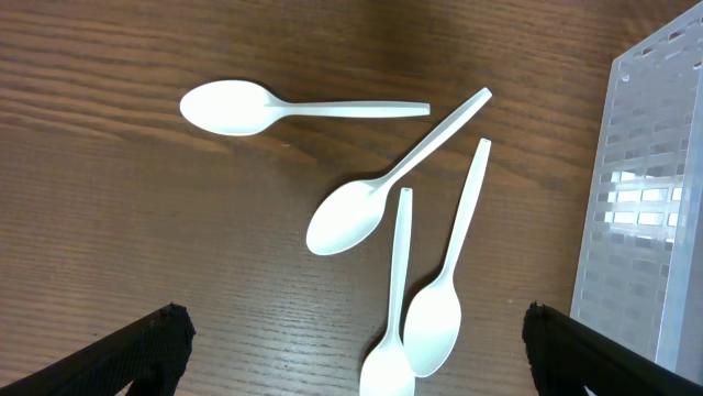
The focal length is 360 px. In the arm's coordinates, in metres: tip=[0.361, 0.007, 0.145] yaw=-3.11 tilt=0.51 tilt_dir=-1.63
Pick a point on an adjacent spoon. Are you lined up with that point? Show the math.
Adjacent spoon: at (433, 320)
Spot straight below the gripper: (341, 257)
Gap right in the picture ≈ 0.063 m
Gap up in the picture ≈ -0.043 m
Picture right, in the arm's axes = (cos(yaw), sin(yaw)) = (cos(-3.11), sin(-3.11)) = (-1.000, -0.032)
Picture up, in the arm's axes = (-sin(yaw), cos(yaw)) = (0.032, -1.000)
Move = gap right * picture right + gap up * picture up = 0.063 * (-1.000, -0.032) + (-0.043) * (0.032, -1.000) = (-0.064, 0.041) m
Target = tip + move = (0.361, 0.007) + (-0.064, 0.041) = (0.297, 0.048) m
Length of the move = sqrt((-0.064)^2 + 0.041^2) = 0.076 m
Lined up (within 0.02 m)? 0.076 >= 0.02, so no
